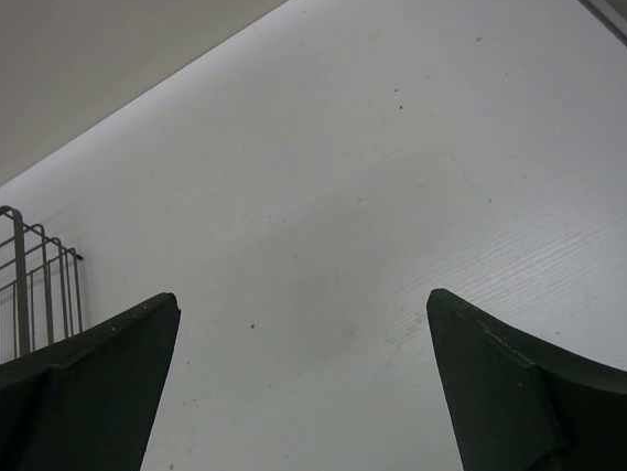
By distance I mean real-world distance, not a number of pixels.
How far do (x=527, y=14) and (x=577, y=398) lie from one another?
19.66 inches

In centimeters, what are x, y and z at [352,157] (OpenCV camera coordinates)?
(4.1, -8.3, 46.5)

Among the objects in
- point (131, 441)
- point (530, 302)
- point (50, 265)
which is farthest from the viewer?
point (50, 265)

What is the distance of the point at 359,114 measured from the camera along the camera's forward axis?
481mm

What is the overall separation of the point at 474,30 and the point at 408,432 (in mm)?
411

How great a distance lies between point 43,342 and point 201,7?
45.8cm

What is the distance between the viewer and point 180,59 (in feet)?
1.987

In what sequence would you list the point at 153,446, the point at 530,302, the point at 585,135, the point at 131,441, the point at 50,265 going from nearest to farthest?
the point at 131,441
the point at 530,302
the point at 585,135
the point at 153,446
the point at 50,265

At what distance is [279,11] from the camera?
22.88 inches

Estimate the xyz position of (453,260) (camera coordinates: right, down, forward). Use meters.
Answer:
(0.126, 0.023, 0.391)

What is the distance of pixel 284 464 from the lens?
1.254 feet

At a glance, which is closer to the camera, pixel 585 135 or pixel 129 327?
pixel 129 327

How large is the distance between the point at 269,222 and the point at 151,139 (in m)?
0.229

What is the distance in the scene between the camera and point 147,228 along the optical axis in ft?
1.741

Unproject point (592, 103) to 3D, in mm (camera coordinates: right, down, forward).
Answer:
(257, -122, 396)

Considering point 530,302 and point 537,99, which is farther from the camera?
point 537,99

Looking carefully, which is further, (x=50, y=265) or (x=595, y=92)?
(x=50, y=265)

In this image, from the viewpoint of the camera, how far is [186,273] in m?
0.488

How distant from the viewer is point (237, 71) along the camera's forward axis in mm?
570

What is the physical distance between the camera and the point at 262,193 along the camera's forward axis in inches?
19.25

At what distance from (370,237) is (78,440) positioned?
14.05 inches

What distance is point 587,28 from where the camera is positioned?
42.3cm

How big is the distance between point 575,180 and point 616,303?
11.1 centimetres
